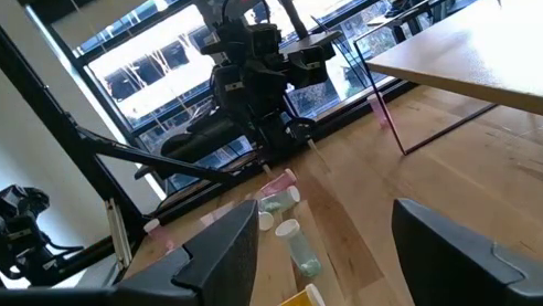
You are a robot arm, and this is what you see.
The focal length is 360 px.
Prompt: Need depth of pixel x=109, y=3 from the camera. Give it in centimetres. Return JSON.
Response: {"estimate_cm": 329.8}

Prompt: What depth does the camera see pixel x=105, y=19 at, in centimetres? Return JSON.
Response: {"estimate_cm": 333.9}

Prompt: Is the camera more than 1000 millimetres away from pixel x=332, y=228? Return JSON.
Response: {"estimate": false}

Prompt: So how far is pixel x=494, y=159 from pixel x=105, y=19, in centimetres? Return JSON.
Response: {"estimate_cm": 364.2}

